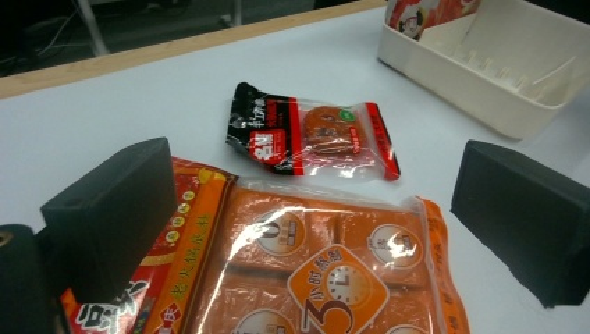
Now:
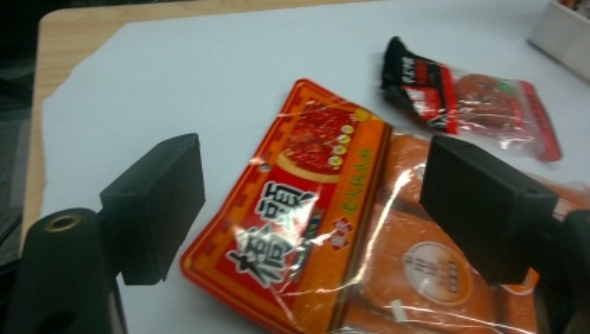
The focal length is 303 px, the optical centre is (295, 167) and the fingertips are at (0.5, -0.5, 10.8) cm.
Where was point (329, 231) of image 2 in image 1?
[156, 325]
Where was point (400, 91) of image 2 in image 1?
[242, 141]
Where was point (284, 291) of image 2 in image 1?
out of view
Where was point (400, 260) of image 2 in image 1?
out of view
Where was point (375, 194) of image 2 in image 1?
[207, 267]
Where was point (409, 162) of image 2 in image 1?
[246, 221]
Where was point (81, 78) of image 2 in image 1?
out of view
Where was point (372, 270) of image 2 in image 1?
out of view
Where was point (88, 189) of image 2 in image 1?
out of view
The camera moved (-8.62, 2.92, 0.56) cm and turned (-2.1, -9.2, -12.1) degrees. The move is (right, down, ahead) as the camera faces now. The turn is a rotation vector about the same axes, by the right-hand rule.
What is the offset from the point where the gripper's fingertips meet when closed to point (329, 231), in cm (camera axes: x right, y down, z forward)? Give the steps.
In image 1: (156, 325)
Lens distortion: small
With the camera's turn undone = (156, 325) rotated by (2.1, 9.2, 12.1) degrees = (187, 277)
Parallax in x = 187 - 329 = -142 px
Pixels from centre = 187 - 295 = -108 px
Depth = (focal length · move right - pixels from centre · move ahead) / parallax = (303 · (-8.62) - (-108) · 0.56) / (-142) = (-2611.86 - (-60.48)) / (-142) = -2551.38 / (-142) = 18.0 cm
Right of the camera = (x - centre x) · depth / focal length = (329 - 295) · 18.0 / 303 = 2.0 cm
Down from the camera = (y - centre y) · depth / focal length = (231 - 167) · 18.0 / 303 = 3.8 cm
From the fingertips = (right, down, depth) - fingertips = (2.0, 3.8, 18.0) - (0.5, -0.5, 10.8) = (1.5, 4.3, 7.2) cm
Between the fingers? no
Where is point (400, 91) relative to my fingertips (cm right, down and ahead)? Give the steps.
In image 1: (242, 141)
Lens distortion: small
With the camera's turn undone = (242, 141) rotated by (2.1, 9.2, 12.1) degrees = (298, 125)
Parallax in x = 298 - 400 = -102 px
Pixels from centre = 298 - 295 = 3 px
Depth = (focal length · move right - pixels from centre · move ahead) / parallax = (303 · (-8.62) - 3 · 0.56) / (-102) = (-2611.86 - 1.68) / (-102) = -2613.54 / (-102) = 25.6 cm
Right of the camera = (x - centre x) · depth / focal length = (400 - 295) · 25.6 / 303 = 8.9 cm
Down from the camera = (y - centre y) · depth / focal length = (91 - 167) · 25.6 / 303 = -6.4 cm
From the fingertips = (right, down, depth) - fingertips = (8.9, -6.4, 25.6) - (0.5, -0.5, 10.8) = (8.4, -5.9, 14.8) cm
Between the fingers? no
